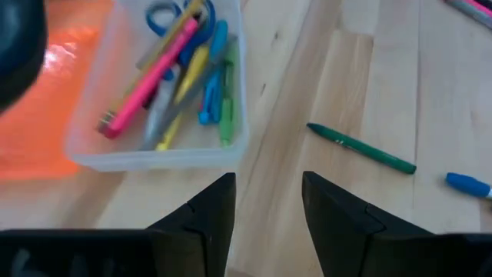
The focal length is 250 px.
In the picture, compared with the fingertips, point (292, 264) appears lower.
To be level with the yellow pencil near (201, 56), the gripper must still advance 16.5 cm.
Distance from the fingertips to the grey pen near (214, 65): 15.5 cm.
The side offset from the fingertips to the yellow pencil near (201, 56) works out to 5.7 cm left.
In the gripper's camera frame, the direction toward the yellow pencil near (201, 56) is up.
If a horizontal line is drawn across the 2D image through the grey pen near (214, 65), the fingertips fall below it.
